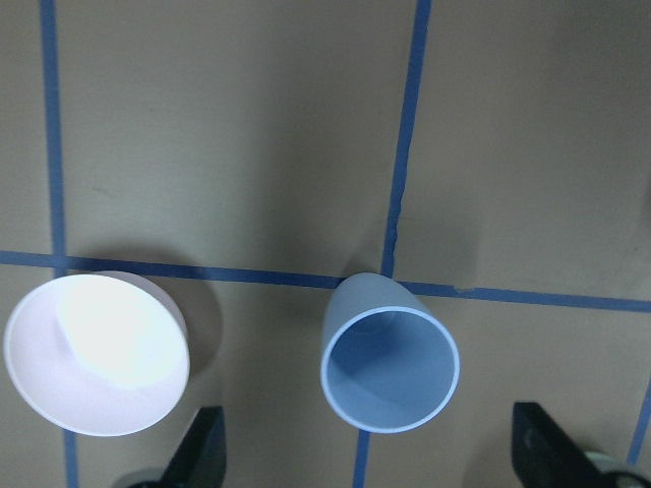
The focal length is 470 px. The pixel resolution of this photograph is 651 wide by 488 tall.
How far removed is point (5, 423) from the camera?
1.221ft

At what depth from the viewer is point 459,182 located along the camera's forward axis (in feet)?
1.13

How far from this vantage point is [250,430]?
15.18 inches

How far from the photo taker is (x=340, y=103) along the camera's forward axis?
32.6 centimetres

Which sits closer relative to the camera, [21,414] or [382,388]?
[382,388]

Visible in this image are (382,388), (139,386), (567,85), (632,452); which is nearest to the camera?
(382,388)

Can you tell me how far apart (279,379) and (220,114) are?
20.7cm

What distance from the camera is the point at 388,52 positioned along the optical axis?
1.046 ft

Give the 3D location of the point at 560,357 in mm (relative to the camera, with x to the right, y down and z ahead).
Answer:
(191, 91, 386)

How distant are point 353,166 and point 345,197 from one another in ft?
0.08

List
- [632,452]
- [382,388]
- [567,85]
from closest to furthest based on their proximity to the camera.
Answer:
[382,388], [567,85], [632,452]

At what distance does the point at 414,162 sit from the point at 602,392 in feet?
0.84

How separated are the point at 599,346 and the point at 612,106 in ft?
0.62

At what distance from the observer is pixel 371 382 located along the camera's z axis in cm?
31.7

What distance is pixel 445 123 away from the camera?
33.3 centimetres

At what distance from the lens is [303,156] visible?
13.12 inches

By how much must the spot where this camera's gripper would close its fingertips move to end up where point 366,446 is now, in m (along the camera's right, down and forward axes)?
(0.020, 0.112, 0.236)

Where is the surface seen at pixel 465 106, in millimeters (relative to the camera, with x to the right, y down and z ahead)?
(96, -98, 331)

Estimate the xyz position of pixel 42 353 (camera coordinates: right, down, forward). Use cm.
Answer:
(-20.5, 7.7, 33.7)

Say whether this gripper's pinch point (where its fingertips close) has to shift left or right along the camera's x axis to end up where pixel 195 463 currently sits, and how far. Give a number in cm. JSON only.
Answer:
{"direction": "left", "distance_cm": 4.5}

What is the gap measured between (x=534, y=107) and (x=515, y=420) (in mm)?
260

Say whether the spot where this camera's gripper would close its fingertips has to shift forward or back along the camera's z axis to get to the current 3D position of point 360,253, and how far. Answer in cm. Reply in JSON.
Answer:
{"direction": "forward", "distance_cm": 19.4}

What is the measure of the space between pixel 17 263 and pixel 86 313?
6.0cm

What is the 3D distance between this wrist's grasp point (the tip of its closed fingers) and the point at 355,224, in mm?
202

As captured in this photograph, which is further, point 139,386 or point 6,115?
point 139,386

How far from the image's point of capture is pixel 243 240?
34.6 centimetres
